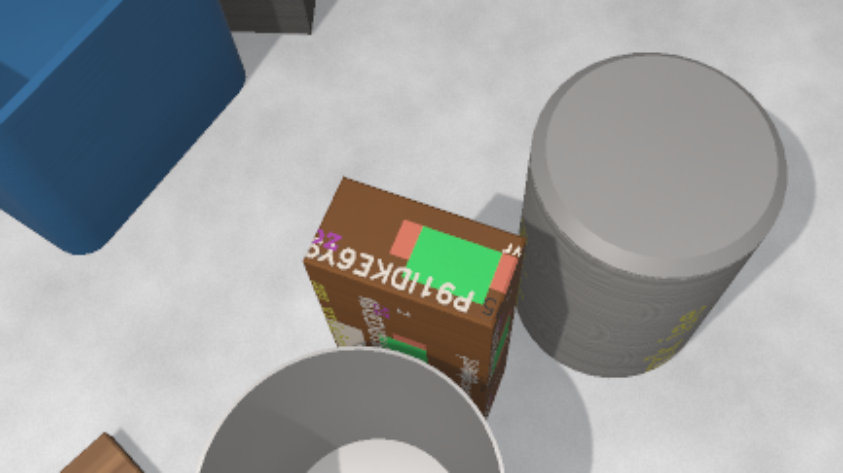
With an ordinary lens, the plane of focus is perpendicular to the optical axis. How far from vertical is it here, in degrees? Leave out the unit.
66
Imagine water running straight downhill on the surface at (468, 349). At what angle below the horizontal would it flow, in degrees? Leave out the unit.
90
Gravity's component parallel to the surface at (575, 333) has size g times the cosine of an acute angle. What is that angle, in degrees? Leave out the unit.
0
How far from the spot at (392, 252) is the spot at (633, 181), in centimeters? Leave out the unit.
7.3
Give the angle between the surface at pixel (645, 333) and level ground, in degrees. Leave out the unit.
90
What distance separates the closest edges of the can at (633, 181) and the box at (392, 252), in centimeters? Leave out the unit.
1.5
